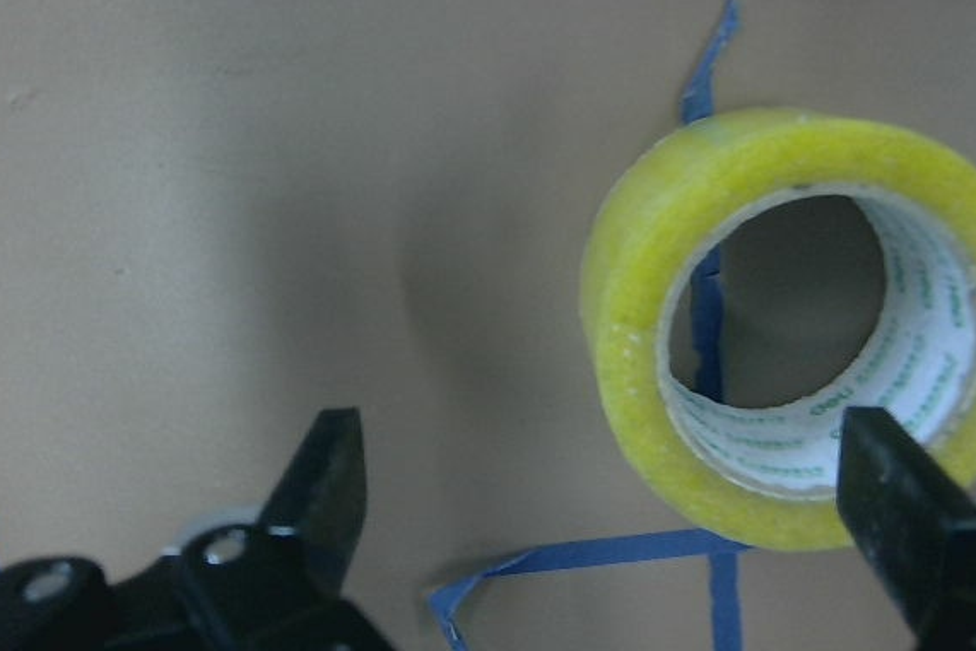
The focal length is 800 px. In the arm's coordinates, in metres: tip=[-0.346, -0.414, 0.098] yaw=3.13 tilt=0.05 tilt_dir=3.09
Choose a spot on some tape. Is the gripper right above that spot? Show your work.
Tape: at (951, 352)
Spot straight below the gripper: (575, 319)
Error right in the picture ≈ 0.097 m
Error up in the picture ≈ -0.004 m
Picture right, in the arm's axes = (cos(yaw), sin(yaw)) = (cos(3.13), sin(3.13)) = (-1.000, 0.012)
Picture up, in the arm's axes = (-sin(yaw), cos(yaw)) = (-0.012, -1.000)
Move = error right · picture right + error up · picture up = 0.097 · (-1.000, 0.012) + (-0.004) · (-0.012, -1.000) = (-0.097, 0.005) m
Goal = tip + move = (-0.346, -0.414) + (-0.097, 0.005) = (-0.443, -0.409) m
Distance to move = √((-0.097)² + 0.005²) = 0.097 m
Lined up (within 0.02 m)? 0.097 ≥ 0.02, so no
